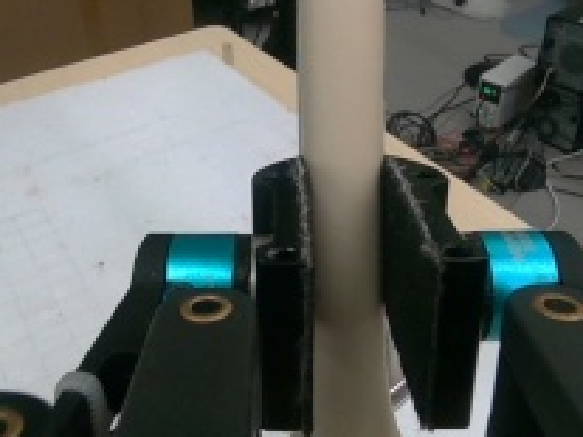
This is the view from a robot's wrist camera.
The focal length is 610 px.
From where the picture was taken, the spot at column 26, row 269 is about forty-seven centimetres away.
In this photo, of the spot at column 170, row 204 and the spot at column 285, row 38, the one closer to the camera is the spot at column 170, row 204.
Seen from the camera, the spot at column 471, row 91 lies at a depth of two hundred centimetres.
